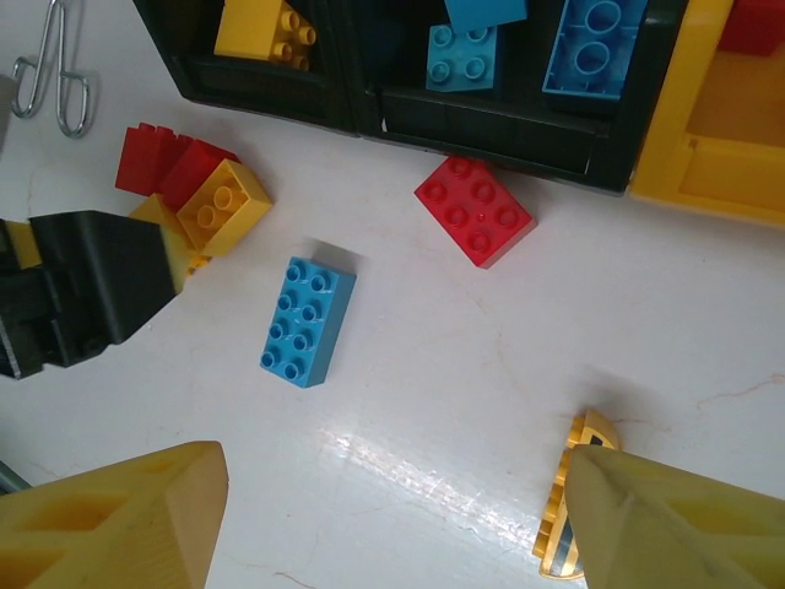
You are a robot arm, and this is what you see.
**Question:** Which side of the flat red studded brick located at (x=475, y=210), right or left in the camera view, faces away from the long blue studded brick located at (x=306, y=320)?
**Answer:** right

**Question:** With a dark bar growing down from the image's top, would the flat red studded brick located at (x=475, y=210) stay uncovered longer than the long blue studded brick located at (x=306, y=320)?
**Answer:** no

**Question:** If a tool must reach the long blue studded brick located at (x=306, y=320) from the side facing the flat red studded brick located at (x=475, y=210), is that left or right, from the camera's view?
**Answer:** right

